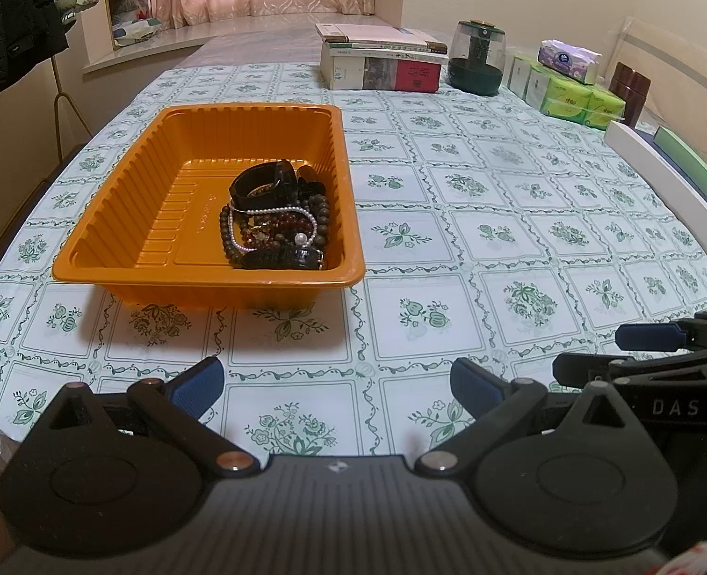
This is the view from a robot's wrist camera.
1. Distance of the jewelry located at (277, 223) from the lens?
272 millimeters
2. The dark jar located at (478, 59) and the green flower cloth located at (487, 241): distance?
528 millimeters
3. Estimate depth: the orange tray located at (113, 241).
230 millimeters
